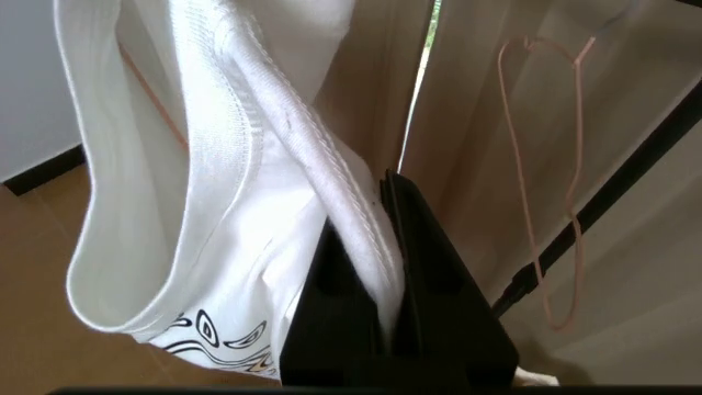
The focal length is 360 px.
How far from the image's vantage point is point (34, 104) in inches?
50.89

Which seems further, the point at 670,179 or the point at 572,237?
the point at 670,179

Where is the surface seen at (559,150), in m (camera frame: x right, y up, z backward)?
(0.384, 0.090, -0.650)

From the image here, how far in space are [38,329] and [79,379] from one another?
0.784 feet

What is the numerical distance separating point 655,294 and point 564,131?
38.1 centimetres

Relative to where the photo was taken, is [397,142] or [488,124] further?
[397,142]

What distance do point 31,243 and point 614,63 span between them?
185.5 centimetres

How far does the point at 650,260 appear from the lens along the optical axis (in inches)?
25.86

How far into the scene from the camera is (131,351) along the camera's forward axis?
3.854 ft

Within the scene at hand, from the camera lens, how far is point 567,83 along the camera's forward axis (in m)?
0.57

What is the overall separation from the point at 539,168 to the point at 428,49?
1.062ft

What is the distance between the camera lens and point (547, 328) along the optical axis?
3.283 ft

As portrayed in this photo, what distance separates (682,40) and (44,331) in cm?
173.2

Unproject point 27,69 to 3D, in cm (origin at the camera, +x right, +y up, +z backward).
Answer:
(-112.0, 45.1, -121.0)

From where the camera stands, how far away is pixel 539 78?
58.8 cm

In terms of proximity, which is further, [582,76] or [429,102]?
[429,102]

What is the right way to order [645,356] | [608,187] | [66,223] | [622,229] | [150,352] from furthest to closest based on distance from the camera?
[66,223], [150,352], [645,356], [622,229], [608,187]

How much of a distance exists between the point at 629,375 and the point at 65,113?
204.4cm

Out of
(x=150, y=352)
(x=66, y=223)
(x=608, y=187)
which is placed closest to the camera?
(x=608, y=187)

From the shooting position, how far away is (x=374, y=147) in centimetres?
102.6

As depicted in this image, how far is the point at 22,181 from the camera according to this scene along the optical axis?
55.69 inches

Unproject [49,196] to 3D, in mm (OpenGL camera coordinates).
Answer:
(-1280, 12, -1485)

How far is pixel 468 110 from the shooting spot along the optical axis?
0.77 meters
